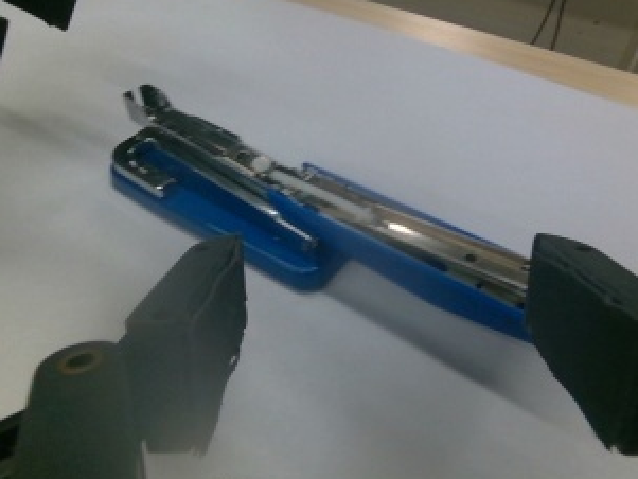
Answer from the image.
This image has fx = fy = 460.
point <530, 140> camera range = 25.9 centimeters.
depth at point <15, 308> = 18.7 centimeters.
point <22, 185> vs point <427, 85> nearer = Point <22, 185>.
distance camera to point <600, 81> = 34.9 centimeters.
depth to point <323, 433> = 14.8 centimeters.
